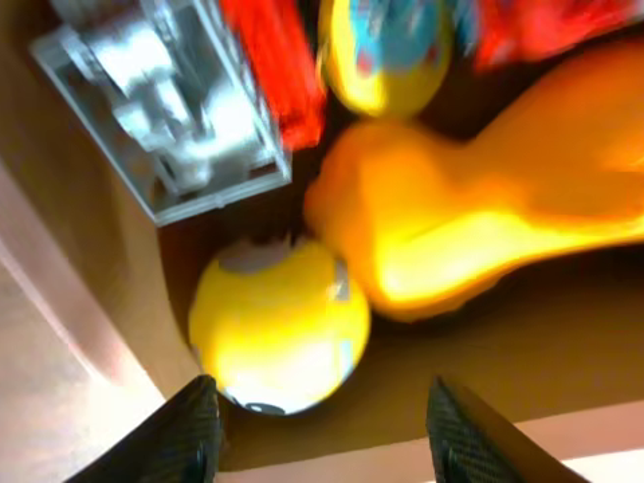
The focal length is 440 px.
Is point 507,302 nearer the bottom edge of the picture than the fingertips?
no

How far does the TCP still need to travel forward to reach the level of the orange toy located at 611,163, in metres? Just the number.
0.040

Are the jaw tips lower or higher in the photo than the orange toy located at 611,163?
lower

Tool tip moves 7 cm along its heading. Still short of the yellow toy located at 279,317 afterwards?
no

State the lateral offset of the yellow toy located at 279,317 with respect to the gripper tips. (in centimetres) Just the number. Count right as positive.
-1.3

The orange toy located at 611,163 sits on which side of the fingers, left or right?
right

